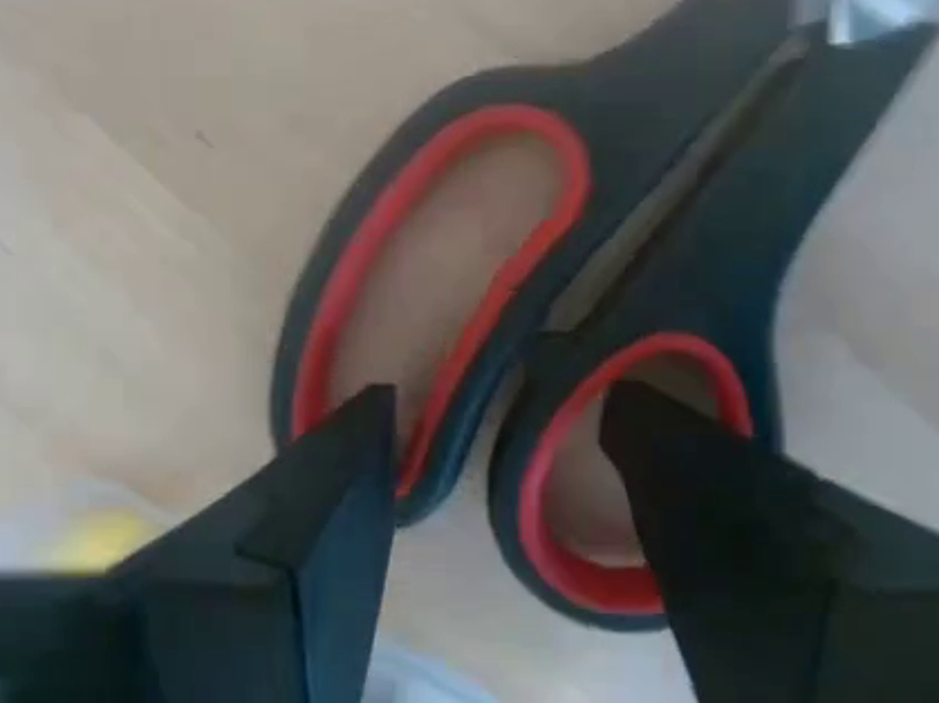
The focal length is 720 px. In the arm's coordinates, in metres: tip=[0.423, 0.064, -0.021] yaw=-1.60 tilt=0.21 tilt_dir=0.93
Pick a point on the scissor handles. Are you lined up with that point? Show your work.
Scissor handles: pixel (469, 280)
Where the gripper would land: (515, 422)
Offset right in the image ≈ -0.006 m
Offset up in the image ≈ 0.024 m
Image right, in the arm's axes = (cos(yaw), sin(yaw)) = (cos(-1.60), sin(-1.60)) = (-0.029, -1.000)
Image up, in the arm's axes = (-sin(yaw), cos(yaw)) = (1.000, -0.029)
Move = offset right × image right + offset up × image up = -0.006 × (-0.029, -1.000) + 0.024 × (1.000, -0.029) = (0.024, 0.005) m
New position = tip + move = (0.423, 0.064) + (0.024, 0.005) = (0.447, 0.069) m
Length of the move = √(0.024² + 0.005²) = 0.025 m
Lined up (within 0.02 m)? 0.025 ≥ 0.02, so no
